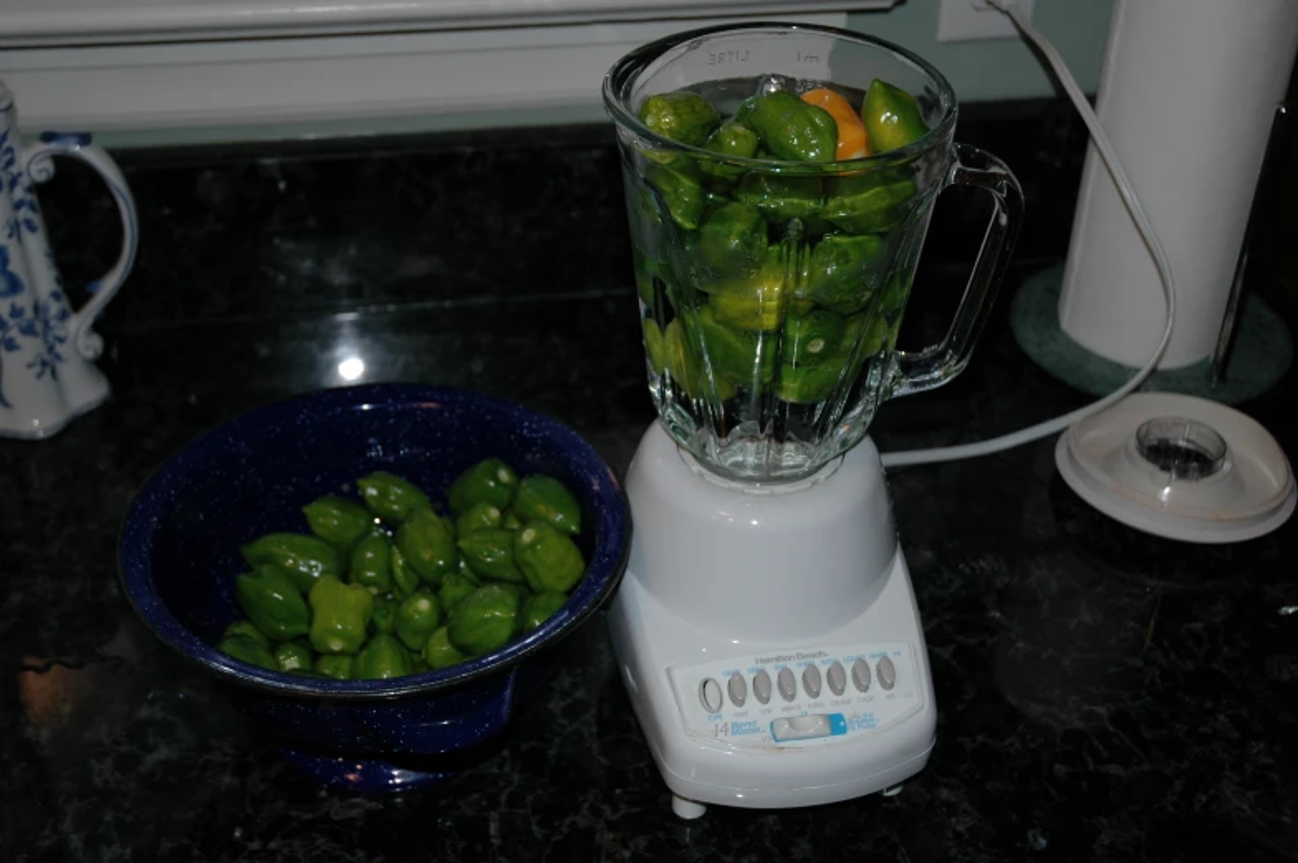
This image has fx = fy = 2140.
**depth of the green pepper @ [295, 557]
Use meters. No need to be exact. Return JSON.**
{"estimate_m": 1.04}

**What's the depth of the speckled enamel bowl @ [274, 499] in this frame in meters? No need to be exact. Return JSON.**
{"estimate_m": 1.09}

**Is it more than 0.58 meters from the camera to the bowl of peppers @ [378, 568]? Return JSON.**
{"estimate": true}

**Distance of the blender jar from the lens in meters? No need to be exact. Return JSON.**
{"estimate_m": 0.92}

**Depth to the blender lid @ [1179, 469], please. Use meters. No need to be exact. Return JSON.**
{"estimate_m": 1.17}

